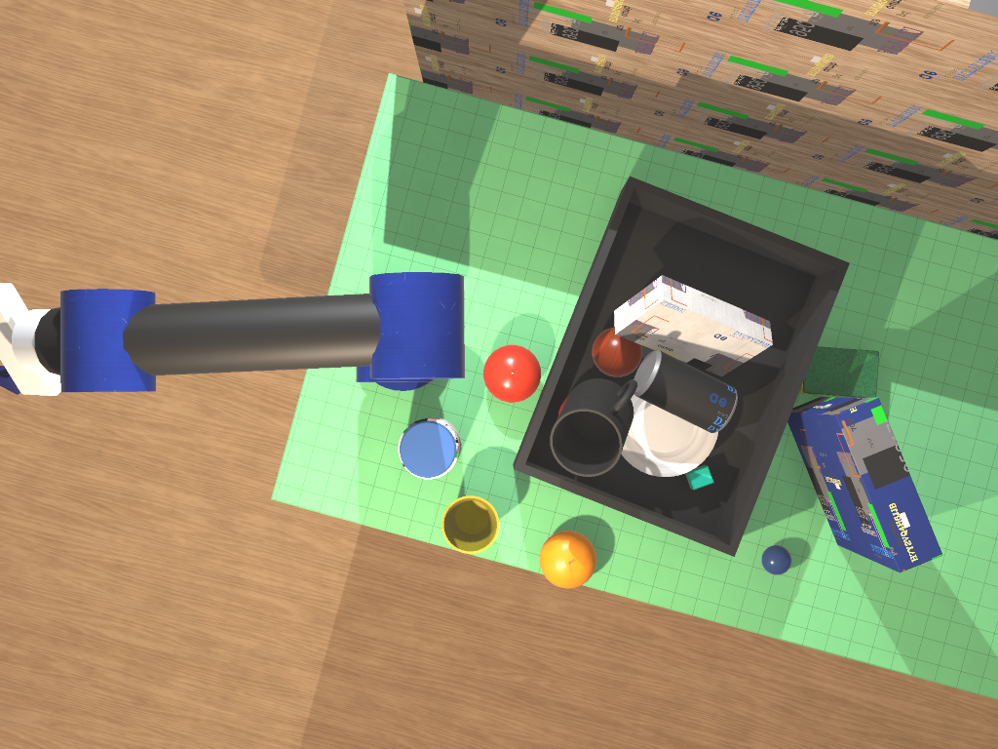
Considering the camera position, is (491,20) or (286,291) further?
(286,291)

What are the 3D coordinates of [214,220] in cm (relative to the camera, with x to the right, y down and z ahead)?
(-58.6, -31.7, 264.4)

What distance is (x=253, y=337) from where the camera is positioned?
1.284 m

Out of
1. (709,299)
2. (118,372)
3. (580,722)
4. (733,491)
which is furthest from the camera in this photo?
(580,722)

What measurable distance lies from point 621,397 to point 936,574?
20.38 inches

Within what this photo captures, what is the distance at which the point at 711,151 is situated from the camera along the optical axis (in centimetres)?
215.7

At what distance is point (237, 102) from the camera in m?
2.648

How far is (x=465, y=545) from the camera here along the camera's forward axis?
1.665 metres

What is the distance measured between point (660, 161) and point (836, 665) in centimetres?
133.8

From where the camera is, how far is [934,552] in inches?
57.73

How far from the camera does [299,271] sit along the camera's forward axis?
2.643m

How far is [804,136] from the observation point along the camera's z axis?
189.8 cm

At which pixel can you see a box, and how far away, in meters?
[863, 481], 1.468 meters

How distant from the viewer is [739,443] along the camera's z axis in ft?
5.702

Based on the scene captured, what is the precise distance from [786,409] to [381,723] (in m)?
1.353

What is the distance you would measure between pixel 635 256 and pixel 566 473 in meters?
0.310

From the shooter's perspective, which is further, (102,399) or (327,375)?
(102,399)

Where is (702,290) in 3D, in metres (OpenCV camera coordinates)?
(0.276, -0.115, 1.741)
